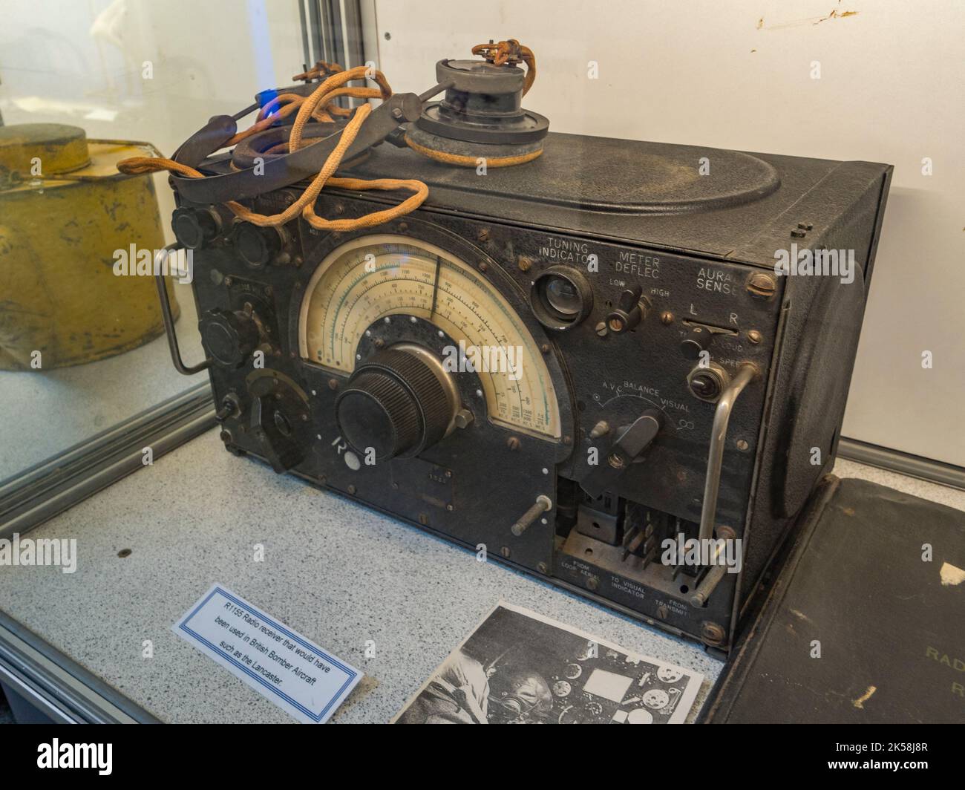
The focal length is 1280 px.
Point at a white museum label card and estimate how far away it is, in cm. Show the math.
Pixel: (267, 655)
Edge pixels: (188, 609), (341, 700)
Size in the image = √((341 − 188)² + (700 − 609)²) = 178 px
Physical size ≈ 10.8 cm
Distance = focal length × physical size / size in the image = 1280 × 10.8 / 178 = 77.7 cm
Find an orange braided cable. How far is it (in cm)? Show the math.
Pixel: (311, 189)
Edge pixels: (116, 166), (427, 195)
Size in the image = √((427 − 116)² + (195 − 166)²) = 312 px
Physical size ≈ 19.2 cm
Distance = focal length × physical size / size in the image = 1280 × 19.2 / 312 = 78.8 cm
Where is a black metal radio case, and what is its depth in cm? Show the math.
Pixel: (595, 370)
Edge pixels: (205, 336), (851, 370)
Size in the image = √((851 − 205)² + (370 − 336)²) = 647 px
Physical size ≈ 39.4 cm
Distance = focal length × physical size / size in the image = 1280 × 39.4 / 647 = 77.9 cm
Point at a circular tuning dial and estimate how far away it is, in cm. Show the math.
Pixel: (395, 405)
Edge pixels: (340, 428), (445, 384)
Size in the image = √((445 − 340)² + (428 − 384)²) = 114 px
Physical size ≈ 7.0 cm
Distance = focal length × physical size / size in the image = 1280 × 7.0 / 114 = 78.6 cm
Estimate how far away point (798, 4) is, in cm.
86.6
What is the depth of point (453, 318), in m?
0.790
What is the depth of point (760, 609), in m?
0.781
